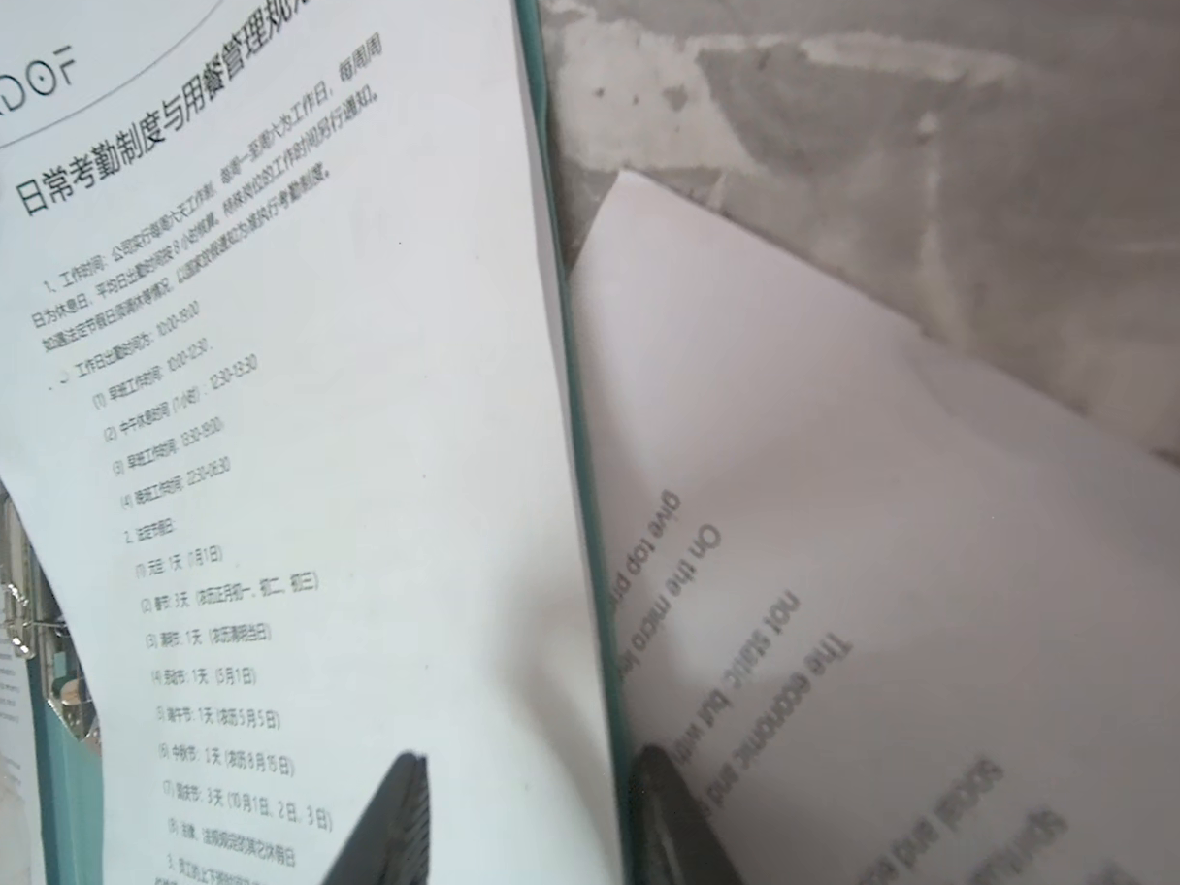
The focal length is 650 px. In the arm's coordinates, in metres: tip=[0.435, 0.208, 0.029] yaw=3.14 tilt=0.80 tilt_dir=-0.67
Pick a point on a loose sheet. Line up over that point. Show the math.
Loose sheet: at (953, 601)
Going straight down, the gripper lands at: (576, 750)
Error right in the image: about 0.051 m
Error up in the image: about 0.031 m
Image right, in the arm's axes = (cos(yaw), sin(yaw)) = (cos(3.14), sin(3.14)) = (-1.000, 0.002)
Image up, in the arm's axes = (-sin(yaw), cos(yaw)) = (-0.002, -1.000)
Move = error right * image right + error up * image up = 0.051 * (-1.000, 0.002) + 0.031 * (-0.002, -1.000) = (-0.051, -0.031) m
New position = tip + move = (0.435, 0.208) + (-0.051, -0.031) = (0.384, 0.177) m
Distance to move = sqrt((-0.051)^2 + (-0.031)^2) = 0.060 m
Lined up before moving (within 0.02 m)? 0.060 >= 0.02, so no
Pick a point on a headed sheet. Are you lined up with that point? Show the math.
Headed sheet: at (298, 351)
Going straight down, the gripper lands at: (576, 750)
Error right in the image: about -0.071 m
Error up in the image: about 0.064 m
Image right, in the arm's axes = (cos(yaw), sin(yaw)) = (cos(3.14), sin(3.14)) = (-1.000, 0.002)
Image up, in the arm's axes = (-sin(yaw), cos(yaw)) = (-0.002, -1.000)
Move = error right * image right + error up * image up = -0.071 * (-1.000, 0.002) + 0.064 * (-0.002, -1.000) = (0.071, -0.064) m
New position = tip + move = (0.435, 0.208) + (0.071, -0.064) = (0.506, 0.144) m
Distance to move = sqrt(0.071^2 + (-0.064)^2) = 0.096 m
Lined up (within 0.02 m)? 0.096 >= 0.02, so no
